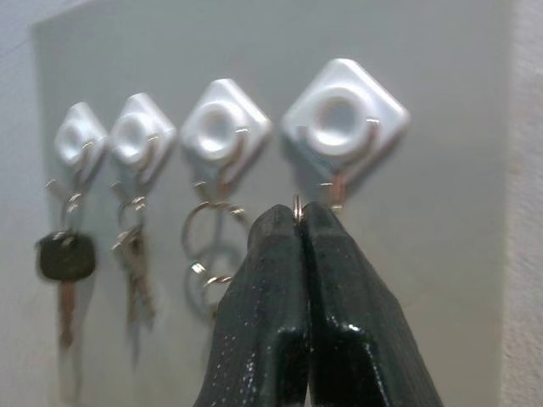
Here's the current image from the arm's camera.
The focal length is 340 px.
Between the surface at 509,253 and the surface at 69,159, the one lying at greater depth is the surface at 69,159.
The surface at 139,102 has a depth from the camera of 19.9cm.
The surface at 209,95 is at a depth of 17.6cm.
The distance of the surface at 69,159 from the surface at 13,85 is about 10.5cm.
